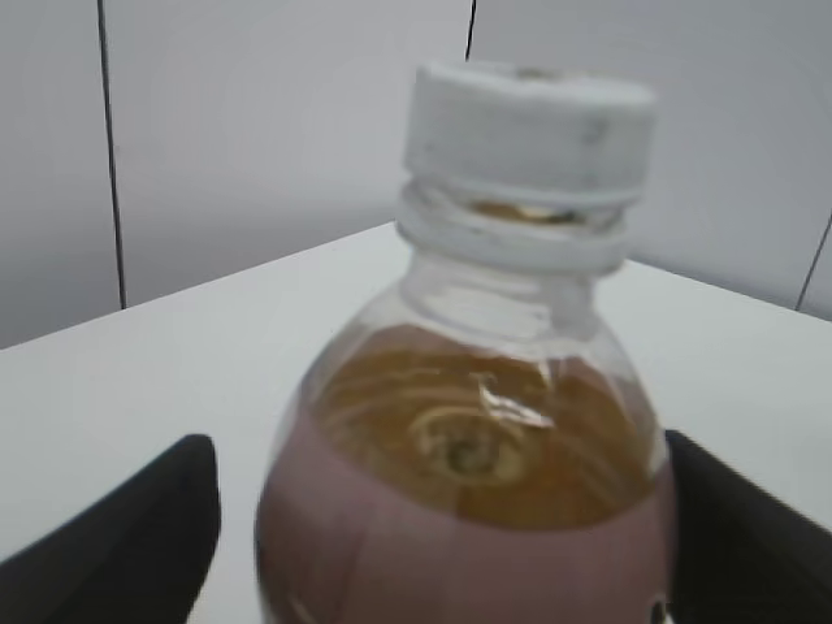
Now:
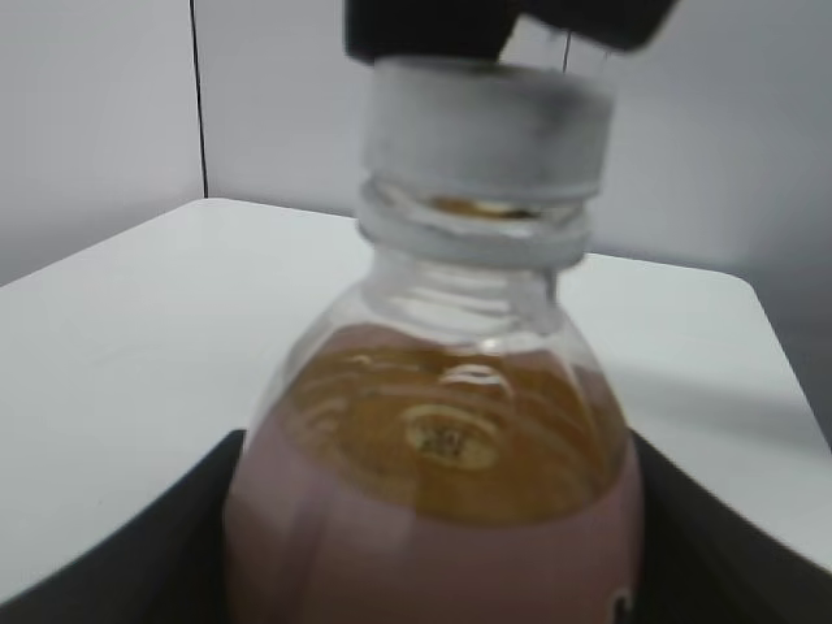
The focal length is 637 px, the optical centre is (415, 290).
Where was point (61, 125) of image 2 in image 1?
[347, 126]
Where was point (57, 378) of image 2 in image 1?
[320, 347]
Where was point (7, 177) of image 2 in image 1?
[298, 165]
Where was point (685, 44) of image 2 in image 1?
out of view
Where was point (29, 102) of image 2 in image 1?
[327, 102]
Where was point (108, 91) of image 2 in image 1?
[389, 100]
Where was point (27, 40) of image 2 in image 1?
[337, 49]
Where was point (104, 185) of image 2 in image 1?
[368, 183]
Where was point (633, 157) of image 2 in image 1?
out of view
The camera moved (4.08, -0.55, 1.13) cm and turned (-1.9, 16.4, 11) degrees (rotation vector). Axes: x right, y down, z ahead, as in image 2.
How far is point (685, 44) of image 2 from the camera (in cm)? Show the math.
Match in image 1: out of view, so can't triangulate
Depth ~ 58.0 cm
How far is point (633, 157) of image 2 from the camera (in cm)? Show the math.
Match in image 1: out of view, so can't triangulate
Depth ~ 62.8 cm
